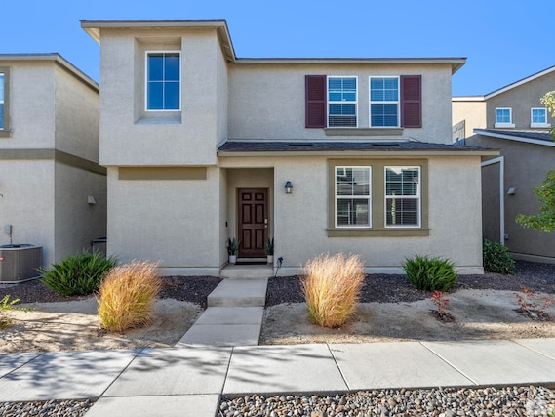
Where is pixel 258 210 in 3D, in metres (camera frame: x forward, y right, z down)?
(11.27, -0.61, 0.06)

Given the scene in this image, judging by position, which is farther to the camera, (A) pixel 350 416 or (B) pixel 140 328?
(B) pixel 140 328

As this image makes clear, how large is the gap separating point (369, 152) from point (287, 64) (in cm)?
443

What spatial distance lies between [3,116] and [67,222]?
11.7 feet

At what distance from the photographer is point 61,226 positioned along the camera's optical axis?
1031 centimetres

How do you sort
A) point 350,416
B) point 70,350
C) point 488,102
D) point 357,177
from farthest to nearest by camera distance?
point 488,102 → point 357,177 → point 70,350 → point 350,416

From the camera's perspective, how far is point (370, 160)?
973 centimetres

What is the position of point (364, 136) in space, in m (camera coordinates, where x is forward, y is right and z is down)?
(11.35, 2.87, -2.39)

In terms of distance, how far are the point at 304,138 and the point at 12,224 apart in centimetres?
925

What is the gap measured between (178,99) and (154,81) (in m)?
0.84

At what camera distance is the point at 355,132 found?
1138 centimetres

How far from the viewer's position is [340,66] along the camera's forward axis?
37.5 feet

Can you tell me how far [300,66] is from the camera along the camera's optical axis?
11.4m

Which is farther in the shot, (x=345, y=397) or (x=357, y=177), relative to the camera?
(x=357, y=177)

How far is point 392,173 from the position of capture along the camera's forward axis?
32.3ft

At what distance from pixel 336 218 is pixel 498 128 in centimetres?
1164

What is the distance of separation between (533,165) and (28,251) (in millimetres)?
15949

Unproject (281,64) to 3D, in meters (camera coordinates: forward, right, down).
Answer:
(11.42, 0.13, -4.79)

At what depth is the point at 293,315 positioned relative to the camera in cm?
636

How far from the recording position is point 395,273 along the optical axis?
9.60 meters

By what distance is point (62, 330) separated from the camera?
5711 millimetres

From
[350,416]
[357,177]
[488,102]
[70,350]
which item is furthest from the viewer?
[488,102]

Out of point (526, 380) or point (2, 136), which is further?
point (2, 136)
